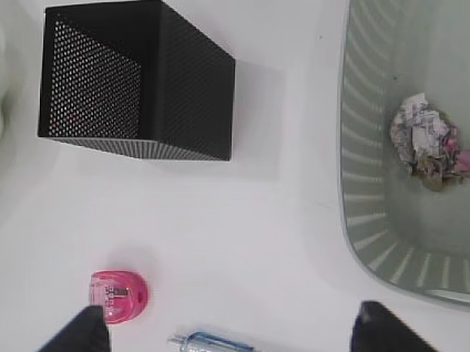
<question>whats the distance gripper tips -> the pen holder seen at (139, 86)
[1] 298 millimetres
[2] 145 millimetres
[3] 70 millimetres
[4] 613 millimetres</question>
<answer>1</answer>
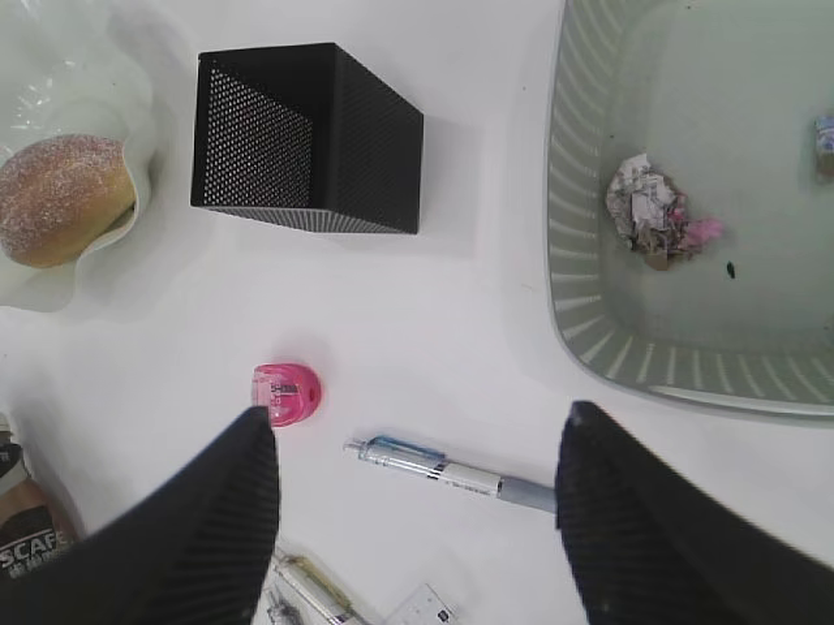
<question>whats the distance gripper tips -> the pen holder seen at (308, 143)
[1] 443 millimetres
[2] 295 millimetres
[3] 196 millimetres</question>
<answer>2</answer>
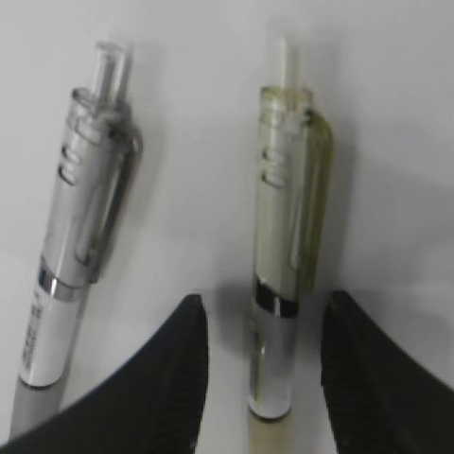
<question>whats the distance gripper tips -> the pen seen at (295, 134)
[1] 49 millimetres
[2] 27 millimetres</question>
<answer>1</answer>
